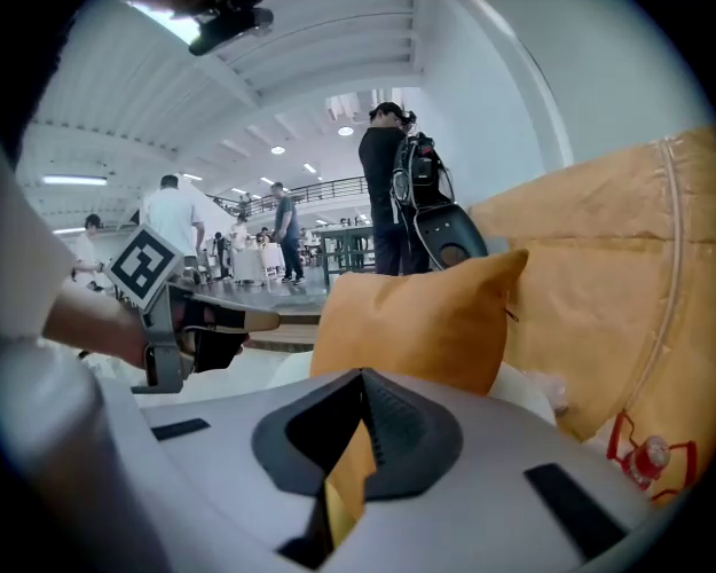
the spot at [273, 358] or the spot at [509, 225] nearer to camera Of the spot at [273, 358] and the spot at [509, 225], the camera is closer to the spot at [509, 225].
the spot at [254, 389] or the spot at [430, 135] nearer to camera Of the spot at [254, 389] and the spot at [430, 135], the camera is closer to the spot at [254, 389].
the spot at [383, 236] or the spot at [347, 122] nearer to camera Of the spot at [383, 236] and the spot at [347, 122], the camera is closer to the spot at [383, 236].
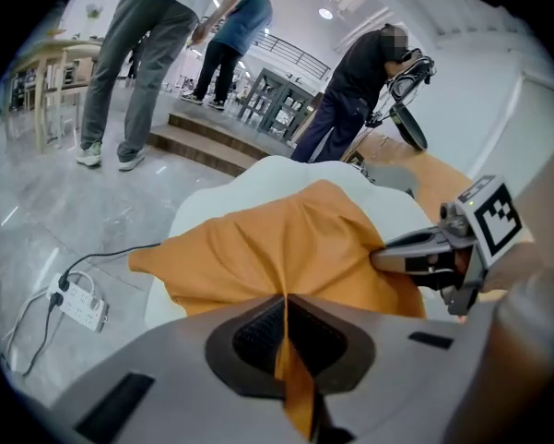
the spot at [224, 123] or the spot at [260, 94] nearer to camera Of the spot at [224, 123] and the spot at [260, 94], the camera is closer to the spot at [224, 123].
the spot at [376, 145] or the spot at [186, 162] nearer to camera Of the spot at [376, 145] and the spot at [186, 162], the camera is closer to the spot at [186, 162].
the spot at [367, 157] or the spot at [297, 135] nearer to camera Of the spot at [367, 157] and the spot at [297, 135], the camera is closer to the spot at [367, 157].
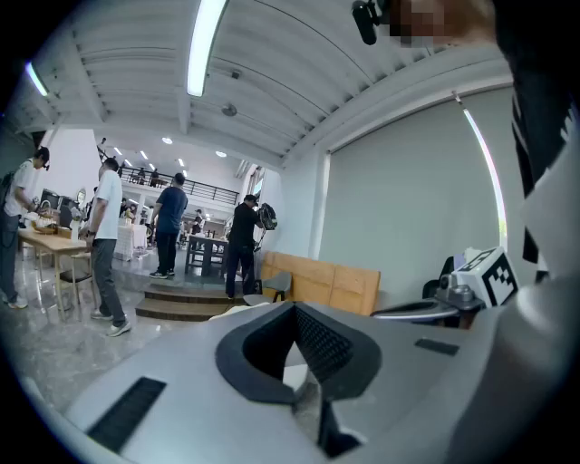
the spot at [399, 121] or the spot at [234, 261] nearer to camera Of the spot at [399, 121] and the spot at [234, 261], the camera is closer to the spot at [399, 121].
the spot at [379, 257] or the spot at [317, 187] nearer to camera Of the spot at [379, 257] and the spot at [317, 187], the camera is closer to the spot at [379, 257].
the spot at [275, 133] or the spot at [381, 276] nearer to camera Of the spot at [275, 133] and the spot at [381, 276], the camera is closer to the spot at [381, 276].
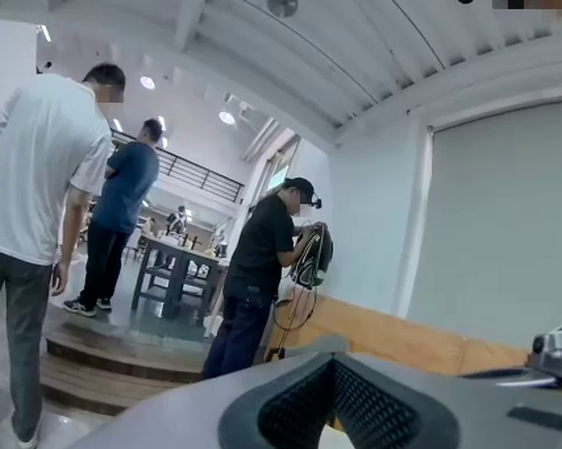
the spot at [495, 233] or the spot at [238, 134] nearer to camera Of the spot at [495, 233] and the spot at [238, 134], the camera is closer to the spot at [495, 233].
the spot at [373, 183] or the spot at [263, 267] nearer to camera Of the spot at [373, 183] and the spot at [263, 267], the camera is closer to the spot at [263, 267].
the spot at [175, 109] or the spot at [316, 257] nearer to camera Of the spot at [175, 109] and the spot at [316, 257], the camera is closer to the spot at [316, 257].
